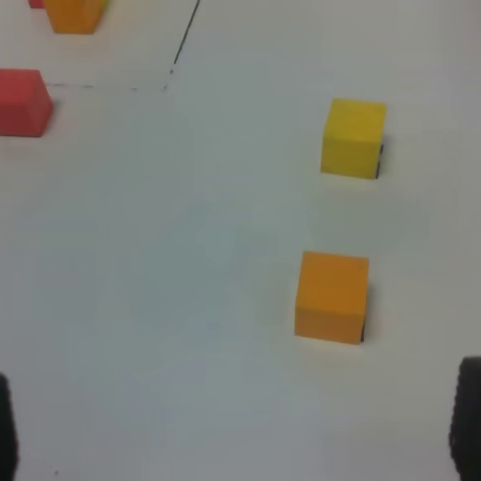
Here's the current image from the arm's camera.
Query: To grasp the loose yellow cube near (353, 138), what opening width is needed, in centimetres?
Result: 4.0
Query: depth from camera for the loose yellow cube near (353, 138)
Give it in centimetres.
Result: 41.9
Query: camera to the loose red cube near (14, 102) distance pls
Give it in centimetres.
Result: 45.6
